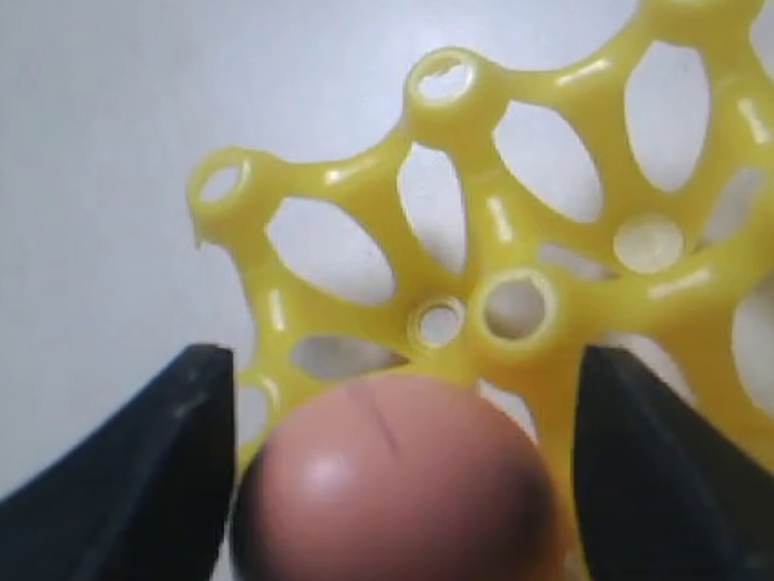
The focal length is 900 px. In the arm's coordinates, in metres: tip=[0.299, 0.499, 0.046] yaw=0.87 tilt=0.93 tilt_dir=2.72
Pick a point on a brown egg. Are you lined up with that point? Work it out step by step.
Brown egg: pixel (390, 509)
Where the gripper would land if lowered vertically: (410, 408)
Offset right in the image ≈ 0.002 m
Offset up in the image ≈ -0.015 m
Image right, in the arm's axes = (cos(yaw), sin(yaw)) = (cos(0.87), sin(0.87)) = (0.645, 0.764)
Image up, in the arm's axes = (-sin(yaw), cos(yaw)) = (-0.764, 0.645)
Move = offset right × image right + offset up × image up = 0.002 × (0.645, 0.764) + (-0.015) × (-0.764, 0.645) = (0.013, -0.008) m
New position = tip + move = (0.299, 0.499) + (0.013, -0.008) = (0.312, 0.491) m
Distance to move = √(0.013² + (-0.008)²) = 0.015 m
Lined up (within 0.02 m)? 0.015 < 0.02, so yes
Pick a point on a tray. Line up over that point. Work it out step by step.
Tray: pixel (745, 265)
Where the gripper would land if lowered vertically: (410, 408)
Offset right in the image ≈ 0.046 m
Offset up in the image ≈ 0.026 m
Image right, in the arm's axes = (cos(yaw), sin(yaw)) = (cos(0.87), sin(0.87)) = (0.645, 0.764)
Image up, in the arm's axes = (-sin(yaw), cos(yaw)) = (-0.764, 0.645)
Move = offset right × image right + offset up × image up = 0.046 × (0.645, 0.764) + 0.026 × (-0.764, 0.645) = (0.010, 0.052) m
New position = tip + move = (0.299, 0.499) + (0.010, 0.052) = (0.309, 0.551) m
Distance to move = √(0.010² + 0.052²) = 0.053 m
Lined up already (within 0.02 m)? 0.053 ≥ 0.02, so no
